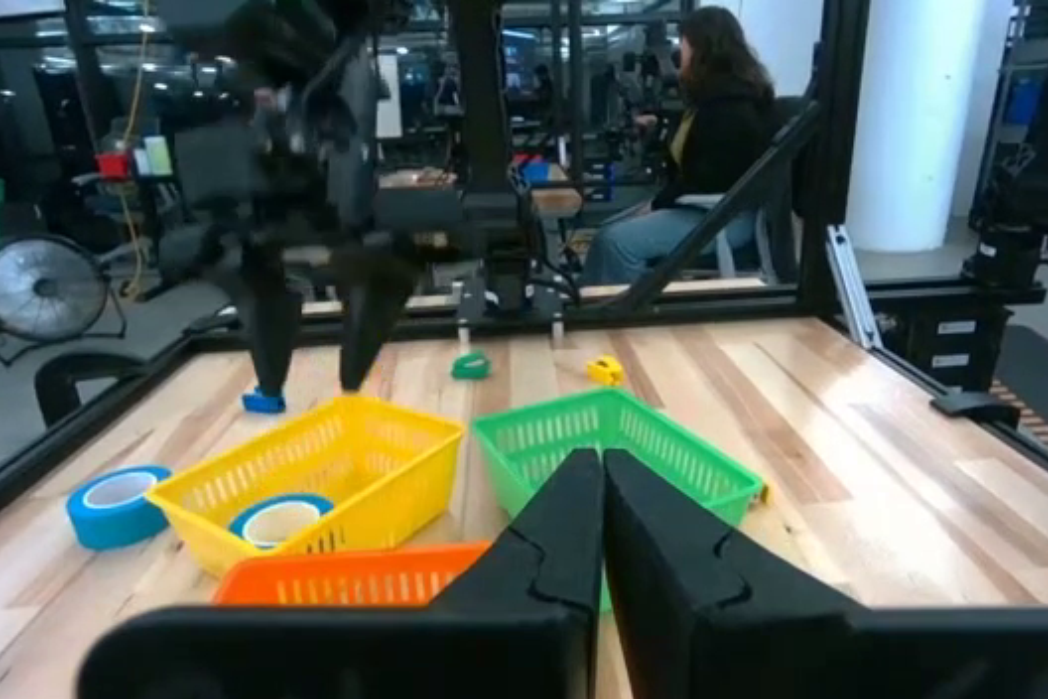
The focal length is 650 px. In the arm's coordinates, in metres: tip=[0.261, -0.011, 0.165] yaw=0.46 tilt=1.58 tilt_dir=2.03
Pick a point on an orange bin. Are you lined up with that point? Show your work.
Orange bin: pixel (362, 578)
Where the gripper would land if it went straight down: below the image
Offset right in the image ≈ -0.099 m
Offset up in the image ≈ 0.144 m
Image right, in the arm's axes = (cos(yaw), sin(yaw)) = (cos(0.46), sin(0.46)) = (0.896, 0.444)
Image up, in the arm's axes = (-sin(yaw), cos(yaw)) = (-0.444, 0.896)
Move = offset right × image right + offset up × image up = -0.099 × (0.896, 0.444) + 0.144 × (-0.444, 0.896) = (-0.153, 0.085) m
Target = tip + move = (0.261, -0.011) + (-0.153, 0.085) = (0.108, 0.074) m
Distance to move = √((-0.153)² + 0.085²) = 0.175 m
Lined up (within 0.02 m)? 0.175 ≥ 0.02, so no
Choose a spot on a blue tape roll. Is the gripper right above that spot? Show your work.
Blue tape roll: pixel (118, 519)
Where the gripper would land if it went straight down: below the image
Offset right in the image ≈ -0.282 m
Offset up in the image ≈ 0.239 m
Image right, in the arm's axes = (cos(yaw), sin(yaw)) = (cos(0.46), sin(0.46)) = (0.896, 0.444)
Image up, in the arm's axes = (-sin(yaw), cos(yaw)) = (-0.444, 0.896)
Move = offset right × image right + offset up × image up = -0.282 × (0.896, 0.444) + 0.239 × (-0.444, 0.896) = (-0.359, 0.089) m
Target = tip + move = (0.261, -0.011) + (-0.359, 0.089) = (-0.098, 0.078) m
Distance to move = √((-0.359)² + 0.089²) = 0.370 m
Lined up (within 0.02 m)? 0.370 ≥ 0.02, so no
